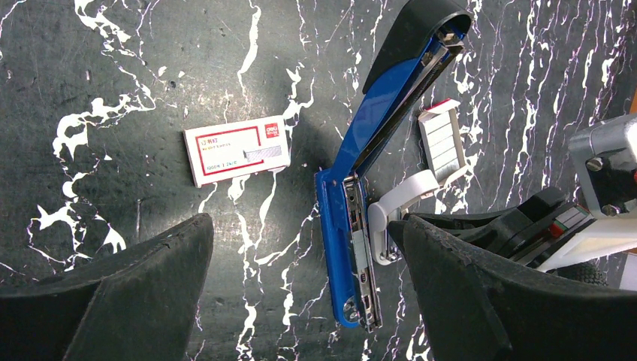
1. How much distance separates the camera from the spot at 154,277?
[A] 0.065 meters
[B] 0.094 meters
B
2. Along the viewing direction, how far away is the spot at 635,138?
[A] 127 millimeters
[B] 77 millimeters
A
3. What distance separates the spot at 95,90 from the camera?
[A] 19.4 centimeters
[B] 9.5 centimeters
A
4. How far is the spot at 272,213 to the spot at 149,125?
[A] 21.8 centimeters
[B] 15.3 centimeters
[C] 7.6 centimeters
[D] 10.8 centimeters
D
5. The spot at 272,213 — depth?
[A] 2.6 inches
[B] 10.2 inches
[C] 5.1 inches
B
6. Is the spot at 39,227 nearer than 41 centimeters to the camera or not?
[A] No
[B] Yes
B
